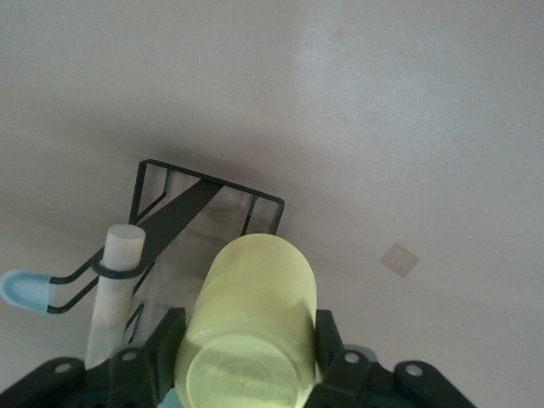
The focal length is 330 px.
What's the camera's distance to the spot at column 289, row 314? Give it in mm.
That's 129 millimeters.

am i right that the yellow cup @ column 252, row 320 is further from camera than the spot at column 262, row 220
no

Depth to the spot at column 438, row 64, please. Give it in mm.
The spot at column 438, row 64 sits about 258 millimeters away.

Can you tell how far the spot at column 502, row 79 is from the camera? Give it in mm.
Around 258 millimeters.

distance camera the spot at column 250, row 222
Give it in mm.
301 millimeters from the camera.

